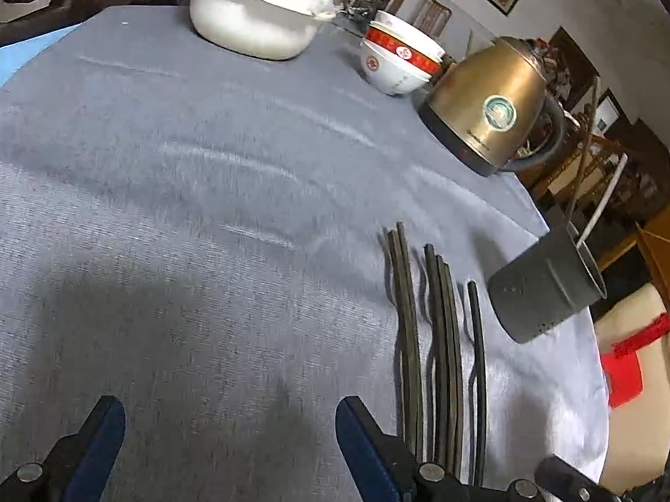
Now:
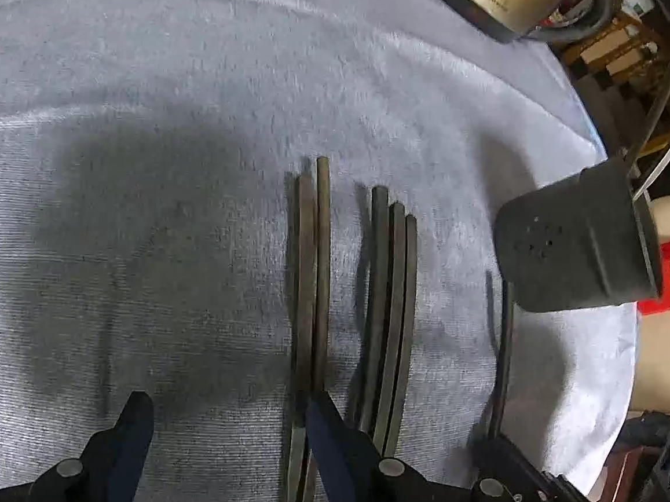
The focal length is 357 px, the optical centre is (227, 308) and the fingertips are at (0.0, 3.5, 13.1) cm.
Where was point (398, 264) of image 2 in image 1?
[446, 294]
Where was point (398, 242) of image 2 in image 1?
[444, 278]
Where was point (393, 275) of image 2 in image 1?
[444, 301]
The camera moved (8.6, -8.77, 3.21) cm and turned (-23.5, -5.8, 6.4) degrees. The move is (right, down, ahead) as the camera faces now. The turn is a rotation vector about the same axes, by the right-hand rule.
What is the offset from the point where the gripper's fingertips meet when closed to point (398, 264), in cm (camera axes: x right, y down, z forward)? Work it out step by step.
In image 1: (446, 294)
Lens distortion: large, but it has little effect on this depth
Without the rotation = (446, 294) rotated by (23.5, 5.8, -6.4) degrees = (521, 94)
Parallax in y = 94 − 264 = -170 px
Pixels from centre = 94 − 308 = -214 px
Depth = (focal length × move down − pixels from centre × move ahead) / parallax = (357 × (-8.77) − (-214) × 3.21) / (-170) = (-3130.89 − (-686.94)) / (-170) = -2443.95 / (-170) = 14.4 cm
Right of the camera ≈ 7.6 cm
Down from the camera ≈ -1.9 cm
From the fingertips = (right, down, depth) − fingertips = (7.6, -1.9, 14.4) − (0.0, 3.5, 13.1) = (7.6, -5.4, 1.3) cm
Between the fingers? no
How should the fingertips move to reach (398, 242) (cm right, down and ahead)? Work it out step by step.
In image 1: (444, 278)
Lens distortion: large, but it has little effect on this depth
Without the rotation = (444, 278) rotated by (23.5, 5.8, -6.4) degrees = (522, 72)
Parallax in y = 72 − 242 = -170 px
Pixels from centre = 72 − 308 = -236 px
Depth = (focal length × move down − pixels from centre × move ahead) / parallax = (357 × (-8.77) − (-236) × 3.21) / (-170) = (-3130.89 − (-757.56)) / (-170) = -2373.33 / (-170) = 14.0 cm
Right of the camera ≈ 7.5 cm
Down from the camera ≈ -2.8 cm
From the fingertips = (right, down, depth) − fingertips = (7.5, -2.8, 14.0) − (0.0, 3.5, 13.1) = (7.5, -6.3, 0.9) cm
Between the fingers? no
